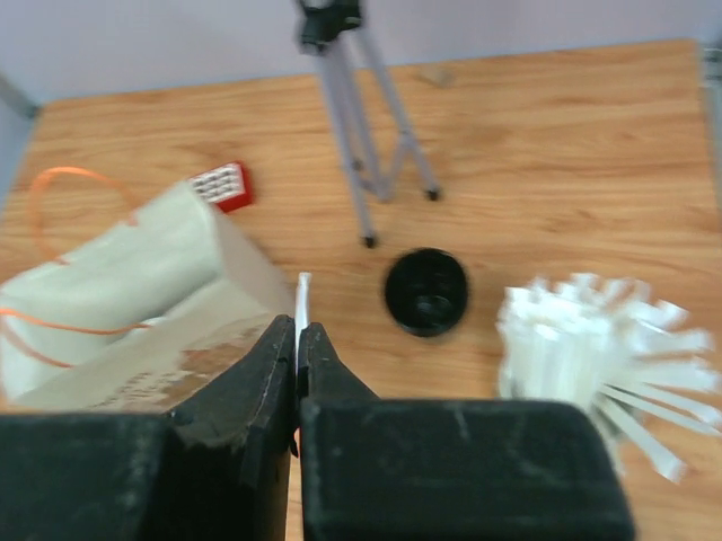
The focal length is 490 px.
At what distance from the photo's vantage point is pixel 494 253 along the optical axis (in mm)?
619

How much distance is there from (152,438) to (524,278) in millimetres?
603

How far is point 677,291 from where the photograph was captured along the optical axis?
0.562 m

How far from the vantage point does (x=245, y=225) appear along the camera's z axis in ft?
2.322

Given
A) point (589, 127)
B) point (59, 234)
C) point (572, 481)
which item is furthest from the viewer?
point (59, 234)

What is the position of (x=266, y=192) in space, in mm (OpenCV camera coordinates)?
(-144, -119, 723)

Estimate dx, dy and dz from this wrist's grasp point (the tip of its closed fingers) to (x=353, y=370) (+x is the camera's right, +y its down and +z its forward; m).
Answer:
(0.009, 0.105, 0.450)

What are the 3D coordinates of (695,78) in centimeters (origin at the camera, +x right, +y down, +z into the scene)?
(42.6, -24.7, 65.4)

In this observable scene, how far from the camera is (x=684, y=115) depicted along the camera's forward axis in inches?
25.09

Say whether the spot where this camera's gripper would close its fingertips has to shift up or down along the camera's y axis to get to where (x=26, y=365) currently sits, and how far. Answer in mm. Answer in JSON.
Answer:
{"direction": "down", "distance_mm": 67}

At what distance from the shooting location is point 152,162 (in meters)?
0.793

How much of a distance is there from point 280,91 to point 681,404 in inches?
27.10

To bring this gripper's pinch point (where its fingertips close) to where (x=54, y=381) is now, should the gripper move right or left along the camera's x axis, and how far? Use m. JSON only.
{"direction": "left", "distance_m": 0.227}

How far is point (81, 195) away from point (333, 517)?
0.923 m

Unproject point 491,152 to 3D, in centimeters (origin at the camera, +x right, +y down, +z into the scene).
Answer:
(17.4, -16.0, 67.1)

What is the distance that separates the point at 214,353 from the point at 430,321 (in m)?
0.249

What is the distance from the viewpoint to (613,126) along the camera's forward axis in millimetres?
650

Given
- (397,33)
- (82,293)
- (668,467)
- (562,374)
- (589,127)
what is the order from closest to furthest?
1. (668,467)
2. (562,374)
3. (82,293)
4. (589,127)
5. (397,33)

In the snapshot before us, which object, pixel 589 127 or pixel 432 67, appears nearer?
pixel 589 127

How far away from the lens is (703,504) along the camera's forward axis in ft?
1.598

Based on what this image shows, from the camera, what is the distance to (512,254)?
2.012ft

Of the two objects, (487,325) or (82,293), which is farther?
(487,325)

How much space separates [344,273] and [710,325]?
408 millimetres

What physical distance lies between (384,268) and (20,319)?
411 mm

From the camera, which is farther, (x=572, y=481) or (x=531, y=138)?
(x=531, y=138)

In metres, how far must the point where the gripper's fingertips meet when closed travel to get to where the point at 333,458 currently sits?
0.118

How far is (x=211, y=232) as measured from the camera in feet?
1.264
